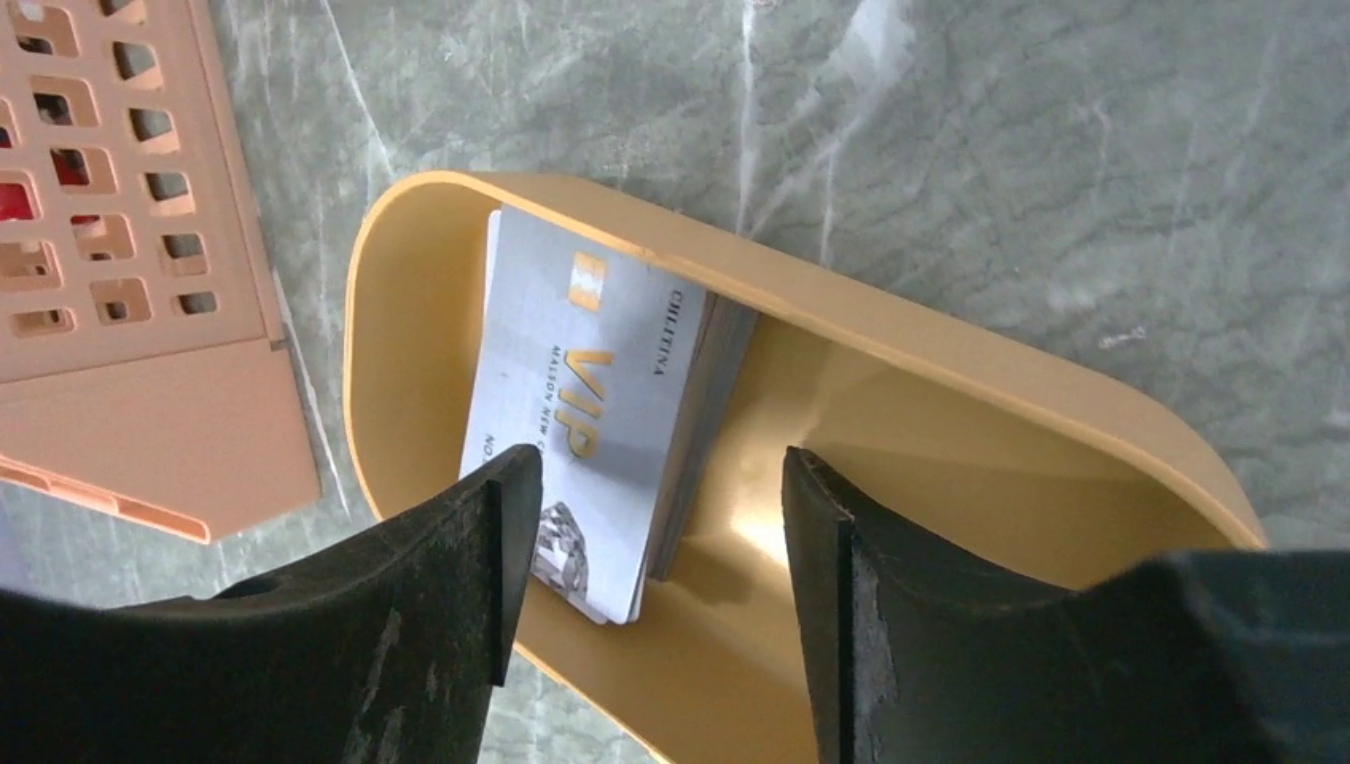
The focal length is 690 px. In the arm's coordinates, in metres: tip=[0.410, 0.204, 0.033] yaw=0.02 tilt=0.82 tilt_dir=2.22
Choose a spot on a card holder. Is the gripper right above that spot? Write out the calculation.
Card holder: at (1029, 457)
Going straight down, the gripper lands at: (660, 465)
Offset right in the image ≈ 0.068 m
Offset up in the image ≈ 0.007 m
Image right, in the arm's axes = (cos(yaw), sin(yaw)) = (cos(0.02), sin(0.02)) = (1.000, 0.020)
Image up, in the arm's axes = (-sin(yaw), cos(yaw)) = (-0.020, 1.000)
Move = offset right × image right + offset up × image up = 0.068 × (1.000, 0.020) + 0.007 × (-0.020, 1.000) = (0.068, 0.008) m
Goal = tip + move = (0.410, 0.204) + (0.068, 0.008) = (0.478, 0.212) m
Distance to move = √(0.068² + 0.008²) = 0.068 m
Lined up (within 0.02 m)? 0.068 ≥ 0.02, so no
